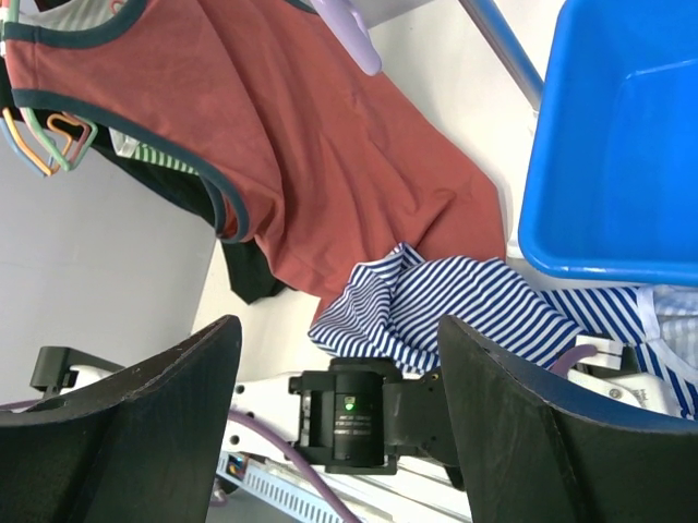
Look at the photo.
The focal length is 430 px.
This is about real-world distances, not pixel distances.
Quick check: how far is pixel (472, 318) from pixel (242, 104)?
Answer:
Roughly 0.38 m
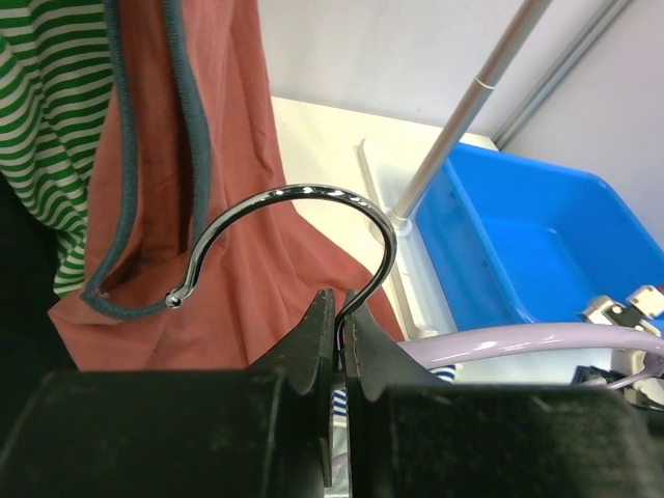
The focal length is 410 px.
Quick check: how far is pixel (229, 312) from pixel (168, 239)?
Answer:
Roughly 0.12 m
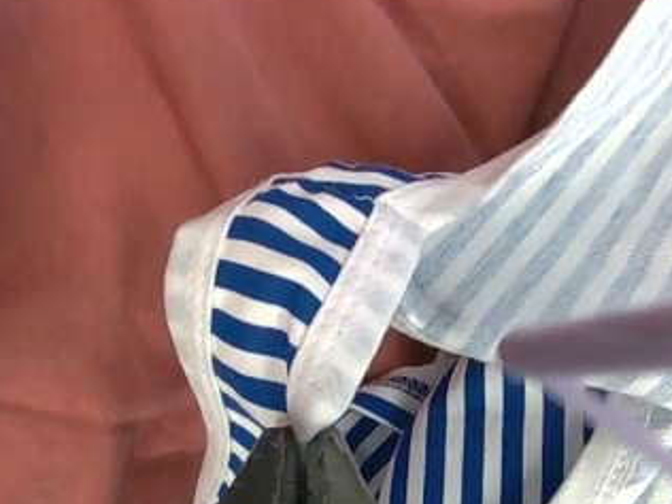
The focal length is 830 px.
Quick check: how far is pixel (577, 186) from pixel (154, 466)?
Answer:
Roughly 0.13 m
